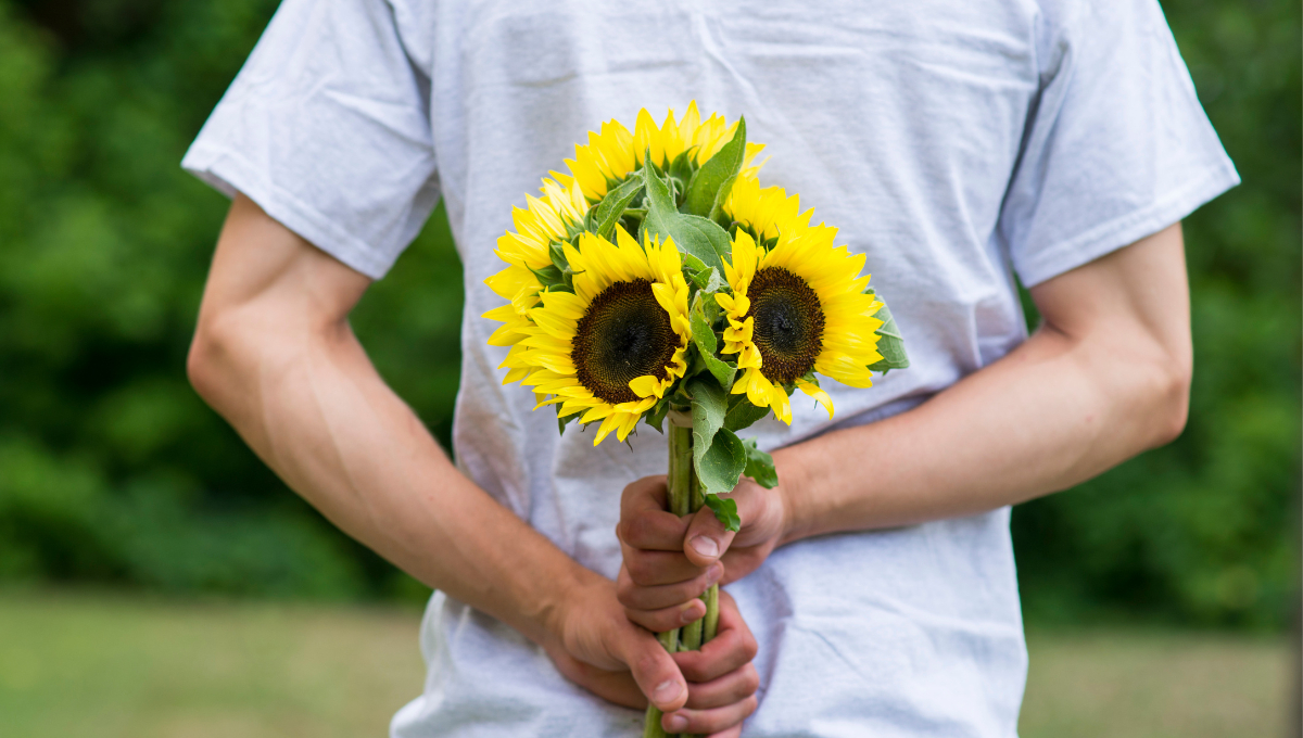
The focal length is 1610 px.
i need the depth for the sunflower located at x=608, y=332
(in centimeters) 89.1
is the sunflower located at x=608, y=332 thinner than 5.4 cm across Nope.
